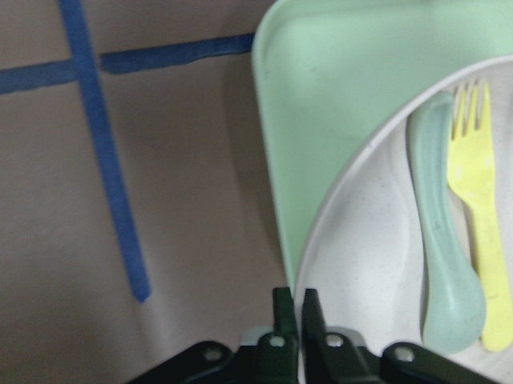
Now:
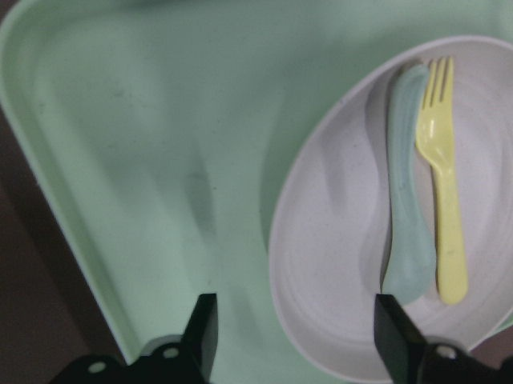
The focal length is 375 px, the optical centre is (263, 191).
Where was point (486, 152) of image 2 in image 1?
out of view
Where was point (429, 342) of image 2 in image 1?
on the gripper
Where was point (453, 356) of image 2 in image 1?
on the gripper
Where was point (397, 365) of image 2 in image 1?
on the gripper
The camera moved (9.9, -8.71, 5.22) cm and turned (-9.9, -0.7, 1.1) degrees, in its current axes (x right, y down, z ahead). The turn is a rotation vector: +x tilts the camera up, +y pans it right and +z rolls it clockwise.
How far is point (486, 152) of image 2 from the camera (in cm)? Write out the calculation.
In image 1: out of view, so can't triangulate
Depth by eye ≈ 24.6 cm
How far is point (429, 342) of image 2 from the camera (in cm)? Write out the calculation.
In image 1: it moves with the camera, so can't triangulate
Depth by eye ≈ 11.6 cm
